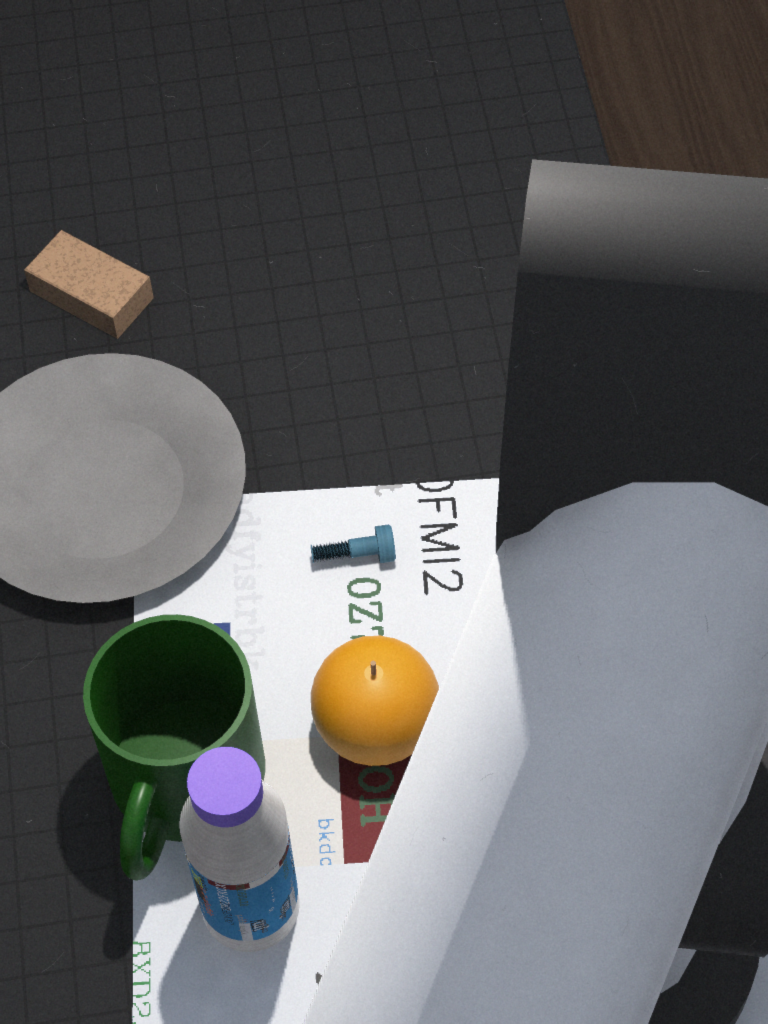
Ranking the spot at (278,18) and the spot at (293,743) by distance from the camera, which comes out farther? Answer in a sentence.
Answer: The spot at (278,18) is the more distant one.
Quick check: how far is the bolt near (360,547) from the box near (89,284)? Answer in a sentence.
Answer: My estimate is 221mm.
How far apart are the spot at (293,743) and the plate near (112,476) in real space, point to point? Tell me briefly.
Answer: Just about 180mm.
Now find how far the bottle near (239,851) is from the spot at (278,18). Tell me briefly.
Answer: 591mm or so.
